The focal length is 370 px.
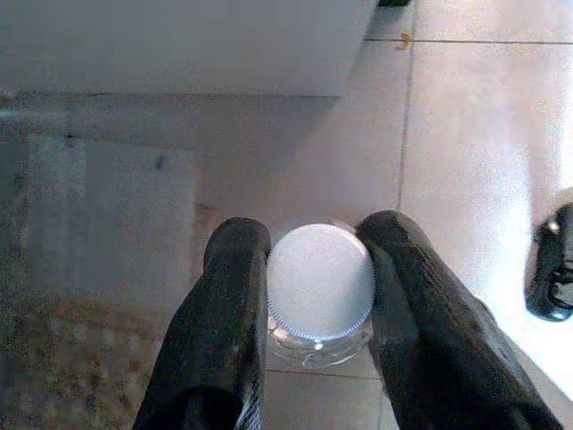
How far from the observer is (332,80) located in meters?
0.482

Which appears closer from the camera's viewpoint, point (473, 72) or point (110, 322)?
point (473, 72)

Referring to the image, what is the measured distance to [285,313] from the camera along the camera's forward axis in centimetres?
8.7

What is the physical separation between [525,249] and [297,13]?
550 millimetres

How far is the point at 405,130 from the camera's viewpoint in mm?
602

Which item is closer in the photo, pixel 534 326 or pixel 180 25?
pixel 180 25

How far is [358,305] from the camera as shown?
0.085 m

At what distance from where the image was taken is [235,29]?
1.034ft

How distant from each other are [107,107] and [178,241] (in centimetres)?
25.9

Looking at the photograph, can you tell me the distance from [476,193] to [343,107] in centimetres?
26.2

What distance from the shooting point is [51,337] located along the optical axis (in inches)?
27.49

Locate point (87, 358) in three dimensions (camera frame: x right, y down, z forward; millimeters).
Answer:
(-388, 271, 698)

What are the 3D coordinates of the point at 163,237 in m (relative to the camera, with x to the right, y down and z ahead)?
(-0.224, 0.037, 0.646)

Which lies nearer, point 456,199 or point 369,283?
point 369,283

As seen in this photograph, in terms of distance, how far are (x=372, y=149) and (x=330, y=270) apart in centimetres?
55.0

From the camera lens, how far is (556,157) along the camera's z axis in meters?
0.590

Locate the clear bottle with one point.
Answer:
(320, 296)

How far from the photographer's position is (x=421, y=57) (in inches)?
23.13
